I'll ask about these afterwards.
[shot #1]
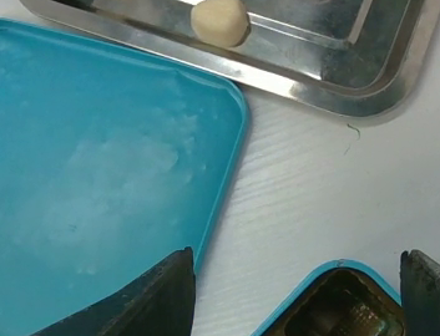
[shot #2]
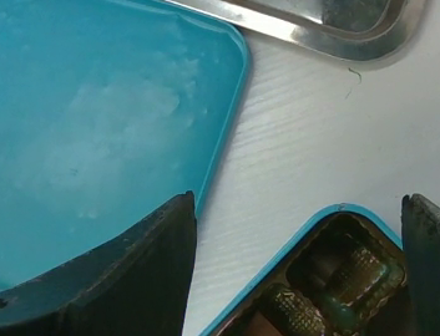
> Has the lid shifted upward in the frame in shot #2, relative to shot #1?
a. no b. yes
b
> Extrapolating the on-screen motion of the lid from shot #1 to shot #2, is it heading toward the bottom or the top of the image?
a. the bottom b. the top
b
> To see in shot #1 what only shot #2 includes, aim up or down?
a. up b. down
b
